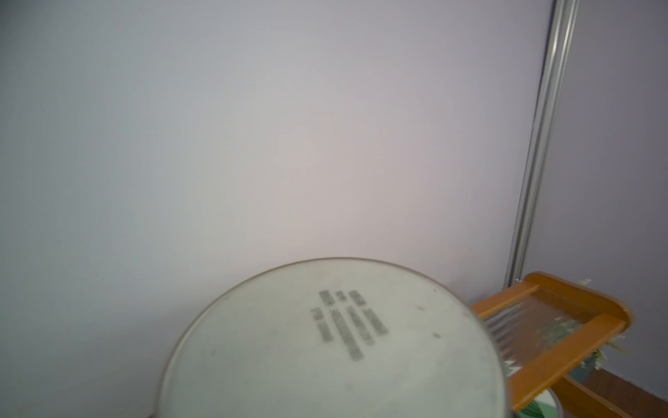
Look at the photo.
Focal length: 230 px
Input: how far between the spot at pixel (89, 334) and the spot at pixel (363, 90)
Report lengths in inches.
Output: 16.7 in
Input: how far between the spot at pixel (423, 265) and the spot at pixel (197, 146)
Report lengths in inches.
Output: 17.2 in
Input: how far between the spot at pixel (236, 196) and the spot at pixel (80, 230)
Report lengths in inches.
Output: 5.7 in
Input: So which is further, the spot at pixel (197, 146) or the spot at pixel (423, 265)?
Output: the spot at pixel (423, 265)
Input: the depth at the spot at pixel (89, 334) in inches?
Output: 9.8 in
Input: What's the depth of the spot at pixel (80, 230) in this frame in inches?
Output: 8.9 in
